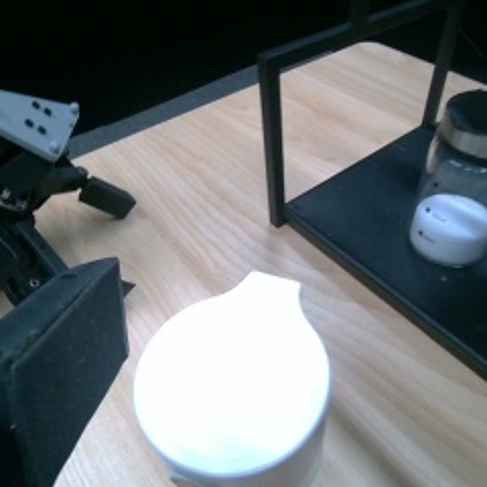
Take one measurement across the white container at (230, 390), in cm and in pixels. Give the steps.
Real size ≈ 5.8 cm
Opposite edges: (134, 379), (331, 379)
Size in the image = 331 - 134 = 197 px
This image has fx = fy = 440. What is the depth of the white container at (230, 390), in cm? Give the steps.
Distance = focal length · real size / size in the image = 440 · 5.8 / 197 = 13.0 cm
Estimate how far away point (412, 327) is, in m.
0.293
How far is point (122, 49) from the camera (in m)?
1.314
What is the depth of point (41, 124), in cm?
25.5
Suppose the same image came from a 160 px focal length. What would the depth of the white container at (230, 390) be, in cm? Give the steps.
Distance = focal length · real size / size in the image = 160 · 5.8 / 197 = 4.7 cm
